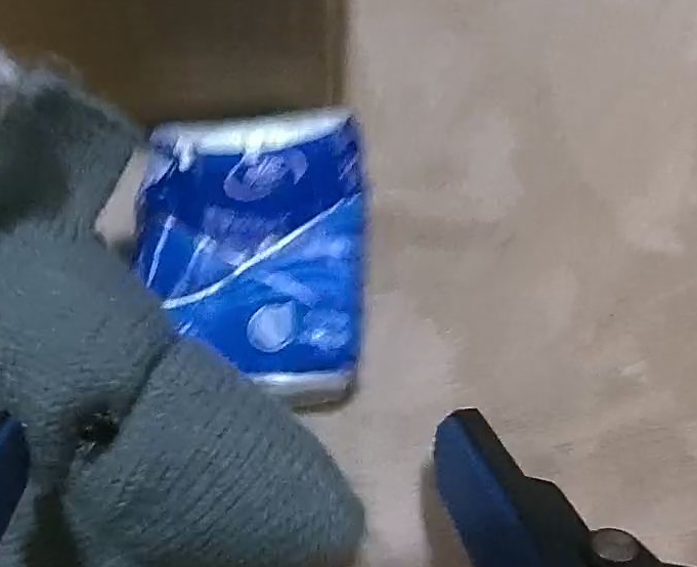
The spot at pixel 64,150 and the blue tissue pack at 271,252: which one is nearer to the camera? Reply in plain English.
The spot at pixel 64,150 is closer to the camera.

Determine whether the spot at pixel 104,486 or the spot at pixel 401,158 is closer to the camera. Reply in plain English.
That's the spot at pixel 104,486.

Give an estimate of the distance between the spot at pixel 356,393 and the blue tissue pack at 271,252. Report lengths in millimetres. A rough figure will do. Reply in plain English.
I get 40 millimetres.

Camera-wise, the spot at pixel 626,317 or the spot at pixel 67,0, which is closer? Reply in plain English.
The spot at pixel 67,0, it seems.

